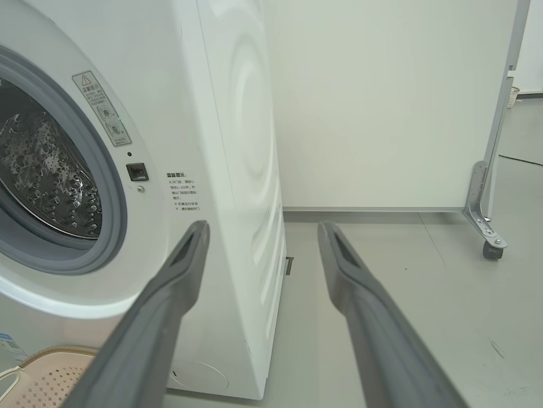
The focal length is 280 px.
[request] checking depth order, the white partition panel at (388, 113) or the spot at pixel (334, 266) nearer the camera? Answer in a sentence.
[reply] In the comparison between the white partition panel at (388, 113) and the spot at pixel (334, 266), the closer to the camera is the spot at pixel (334, 266).
